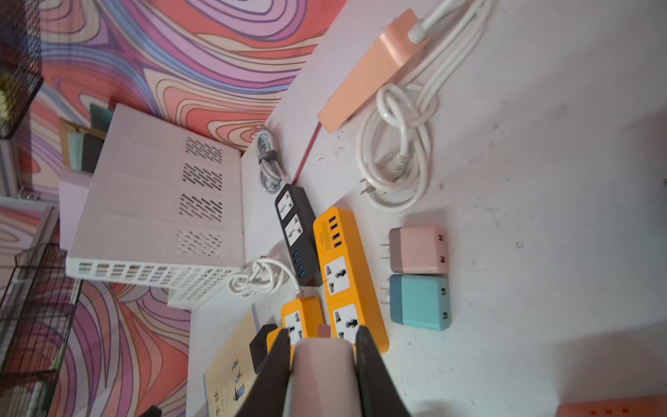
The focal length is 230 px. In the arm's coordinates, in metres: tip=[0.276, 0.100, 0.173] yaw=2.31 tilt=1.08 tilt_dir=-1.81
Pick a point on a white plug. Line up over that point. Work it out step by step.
White plug: pixel (321, 371)
Where the gripper would land: (463, 322)
Offset right in the picture ≈ 0.016 m, after correcting for the viewing angle (in raw pixels, the point is left of the landing spot)
Offset up in the picture ≈ -0.005 m
Picture right, in the arm's axes = (cos(yaw), sin(yaw)) = (cos(2.31), sin(2.31)) = (-0.674, 0.739)
Picture up, in the arm's axes = (-sin(yaw), cos(yaw)) = (-0.739, -0.674)
Move = offset right × picture right + offset up × picture up = 0.016 × (-0.674, 0.739) + (-0.005) × (-0.739, -0.674) = (-0.007, 0.015) m
Target = tip + move = (0.276, 0.100) + (-0.007, 0.015) = (0.269, 0.115) m
Length of the move = √((-0.007)² + 0.015²) = 0.017 m
Lined up before moving (within 0.02 m)? 0.017 < 0.02, so yes
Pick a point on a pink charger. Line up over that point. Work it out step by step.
Pink charger: pixel (416, 249)
Where the gripper would land: (463, 322)
Offset right in the picture ≈ -0.021 m
Offset up in the picture ≈ 0.058 m
Picture right, in the arm's axes = (cos(yaw), sin(yaw)) = (cos(2.31), sin(2.31)) = (-0.674, 0.739)
Picture up, in the arm's axes = (-sin(yaw), cos(yaw)) = (-0.739, -0.674)
Move = offset right × picture right + offset up × picture up = -0.021 × (-0.674, 0.739) + 0.058 × (-0.739, -0.674) = (-0.029, -0.055) m
Target = tip + move = (0.276, 0.100) + (-0.029, -0.055) = (0.247, 0.045) m
Length of the move = √((-0.029)² + (-0.055)²) = 0.062 m
Lined up before moving (within 0.02 m)? 0.062 ≥ 0.02, so no
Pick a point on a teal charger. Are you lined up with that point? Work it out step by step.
Teal charger: pixel (418, 302)
Where the gripper would land: (463, 322)
Offset right in the picture ≈ -0.026 m
Offset up in the picture ≈ 0.014 m
Picture right, in the arm's axes = (cos(yaw), sin(yaw)) = (cos(2.31), sin(2.31)) = (-0.674, 0.739)
Picture up, in the arm's axes = (-sin(yaw), cos(yaw)) = (-0.739, -0.674)
Move = offset right × picture right + offset up × picture up = -0.026 × (-0.674, 0.739) + 0.014 × (-0.739, -0.674) = (0.007, -0.029) m
Target = tip + move = (0.276, 0.100) + (0.007, -0.029) = (0.283, 0.071) m
Length of the move = √(0.007² + (-0.029)²) = 0.030 m
Lined up (within 0.02 m)? 0.030 ≥ 0.02, so no
